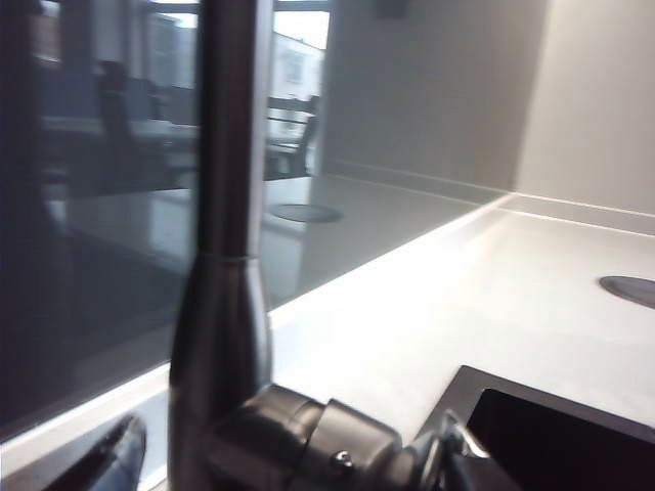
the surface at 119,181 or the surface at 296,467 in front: The surface at 296,467
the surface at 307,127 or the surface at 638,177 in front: The surface at 307,127
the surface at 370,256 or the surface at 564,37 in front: The surface at 370,256
